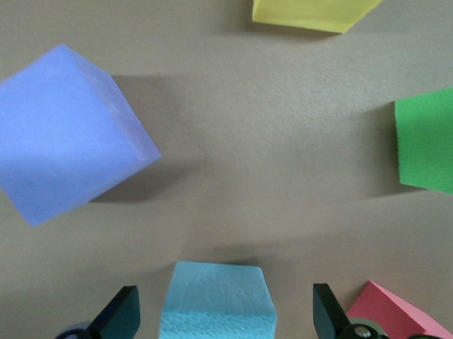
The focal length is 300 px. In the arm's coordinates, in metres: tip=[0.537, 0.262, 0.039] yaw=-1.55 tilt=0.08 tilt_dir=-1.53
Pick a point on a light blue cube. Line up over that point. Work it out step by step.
Light blue cube: at (216, 312)
Where the gripper would land: (225, 269)
Offset right in the image ≈ -0.006 m
Offset up in the image ≈ -0.008 m
Image right, in the arm's axes = (cos(yaw), sin(yaw)) = (cos(-1.55), sin(-1.55)) = (0.021, -1.000)
Image up, in the arm's axes = (-sin(yaw), cos(yaw)) = (1.000, 0.021)
Move = offset right × image right + offset up × image up = -0.006 × (0.021, -1.000) + (-0.008) × (1.000, 0.021) = (-0.008, 0.006) m
Target = tip + move = (0.537, 0.262) + (-0.008, 0.006) = (0.529, 0.268) m
Distance to move = √((-0.008)² + 0.006²) = 0.010 m
Lined up to begin with (within 0.02 m)? 0.010 < 0.02, so yes
